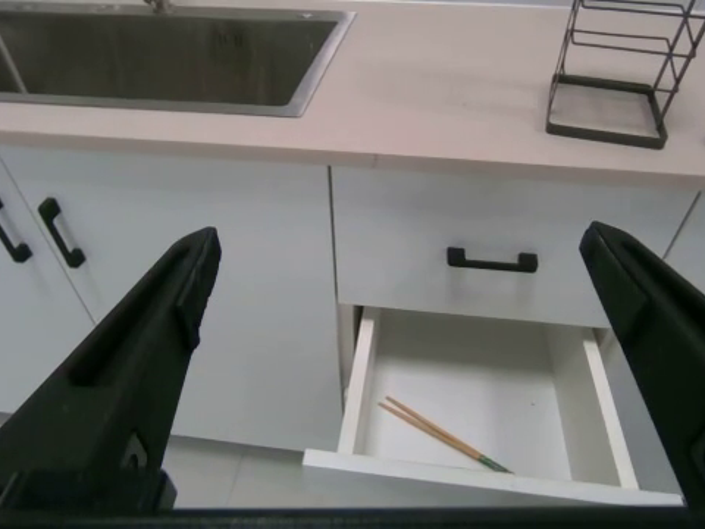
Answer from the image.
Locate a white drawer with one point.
519,366

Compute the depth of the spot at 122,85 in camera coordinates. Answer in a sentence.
The distance from the camera to the spot at 122,85 is 971 mm.

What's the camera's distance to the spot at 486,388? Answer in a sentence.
Along the camera's viewing axis, the spot at 486,388 is 744 mm out.

